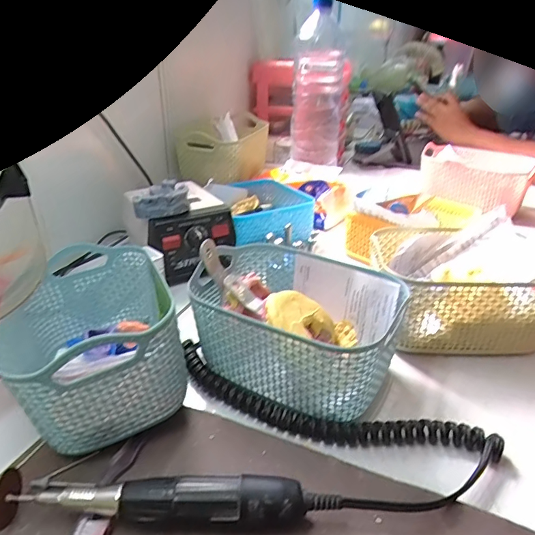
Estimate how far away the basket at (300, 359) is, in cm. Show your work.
Edges: (188, 292), (395, 349)
Real size ~ 18.3 cm
Apparent size = sqrt((395 - 188)**2 + (349 - 292)**2) = 215 px
Focal length ~ 450 px
Distance = focal length * real size / apparent size = 450 * 18.3 / 215 = 38.3 cm
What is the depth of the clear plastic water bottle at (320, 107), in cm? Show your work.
Edges: (320, 50), (313, 163)
Real size ~ 19.8 cm
Apparent size = sqrt((320 - 313)**2 + (163 - 50)**2) = 113 px
Distance = focal length * real size / apparent size = 450 * 19.8 / 113 = 78.8 cm
